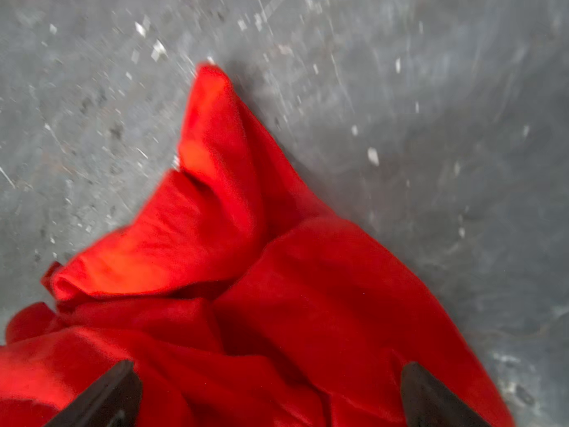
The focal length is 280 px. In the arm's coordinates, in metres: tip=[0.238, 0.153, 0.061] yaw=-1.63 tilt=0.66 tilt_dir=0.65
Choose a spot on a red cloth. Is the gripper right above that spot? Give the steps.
Red cloth: pixel (268, 319)
Where the gripper would land: (292, 347)
Offset right in the image ~ -0.011 m
Offset up in the image ~ 0.009 m
Image right, in the arm's axes = (cos(yaw), sin(yaw)) = (cos(-1.63), sin(-1.63)) = (-0.059, -0.998)
Image up, in the arm's axes = (-sin(yaw), cos(yaw)) = (0.998, -0.059)
Move = offset right * image right + offset up * image up = -0.011 * (-0.059, -0.998) + 0.009 * (0.998, -0.059) = (0.010, 0.010) m
New position = tip + move = (0.238, 0.153) + (0.010, 0.010) = (0.248, 0.163) m
Length of the move = sqrt(0.010**2 + 0.010**2) = 0.014 m
Lined up (within 0.02 m)? 0.014 < 0.02, so yes
